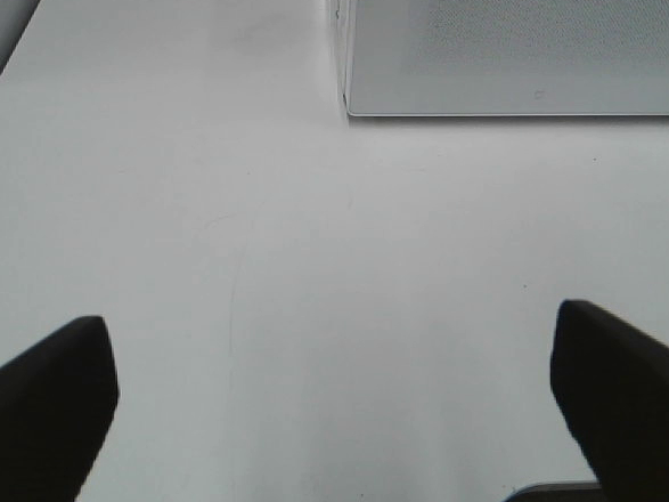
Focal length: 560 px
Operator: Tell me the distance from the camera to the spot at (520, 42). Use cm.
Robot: 46.2
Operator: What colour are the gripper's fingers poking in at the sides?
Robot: The gripper's fingers are black.
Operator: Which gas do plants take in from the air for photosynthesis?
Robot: Carbon dioxide
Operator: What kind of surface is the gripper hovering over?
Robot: It is over a smooth, pale grey surface with a few faint scratches.
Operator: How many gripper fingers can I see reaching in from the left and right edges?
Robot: Two gripper fingers are visible, one on each side.
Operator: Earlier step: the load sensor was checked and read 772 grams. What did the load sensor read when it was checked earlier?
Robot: 772 grams
